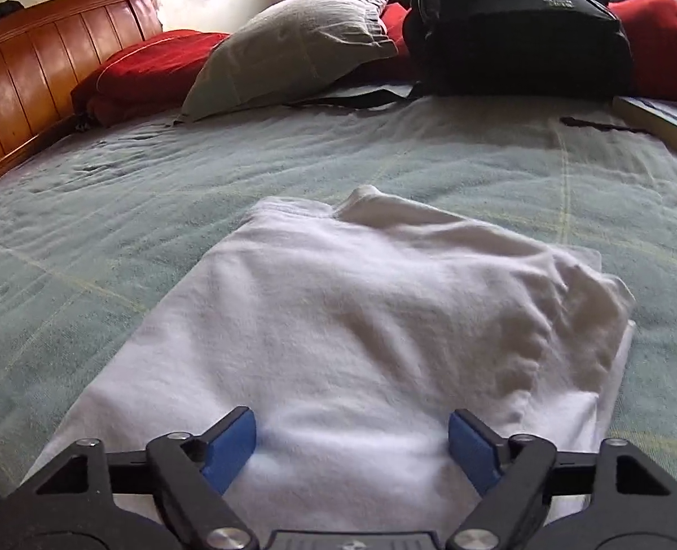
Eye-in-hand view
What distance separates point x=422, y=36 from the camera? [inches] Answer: Point x=422, y=36 sits about 20.7 in away.
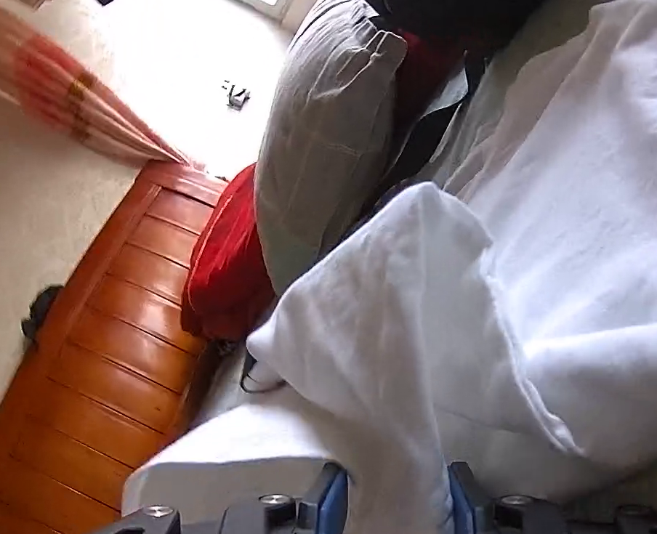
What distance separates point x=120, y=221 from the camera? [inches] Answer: Point x=120, y=221 sits about 66.7 in away.
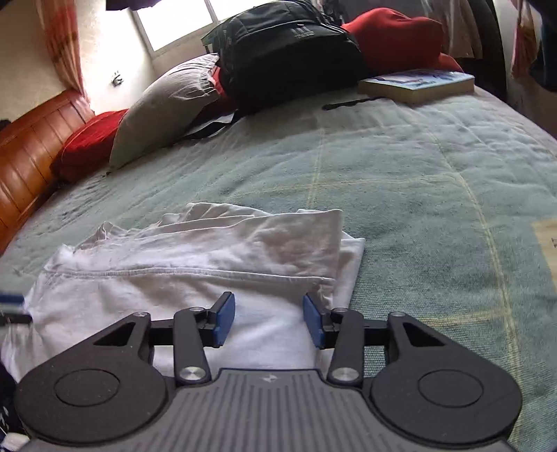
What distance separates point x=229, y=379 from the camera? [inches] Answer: Point x=229, y=379 sits about 2.1 in away.
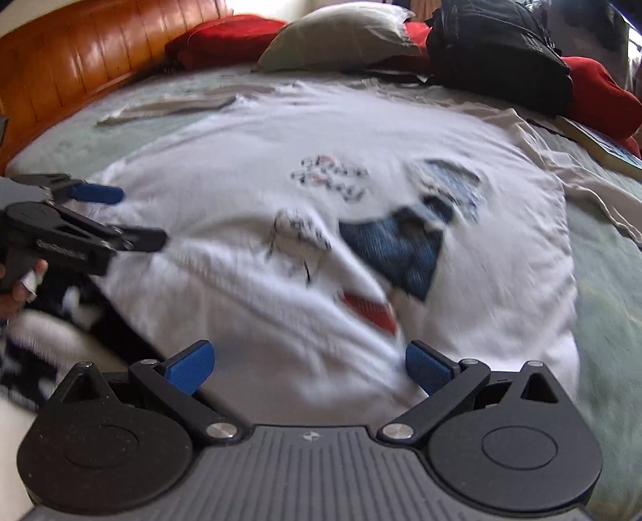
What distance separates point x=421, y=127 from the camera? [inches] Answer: Point x=421, y=127 sits about 12.0 in away.
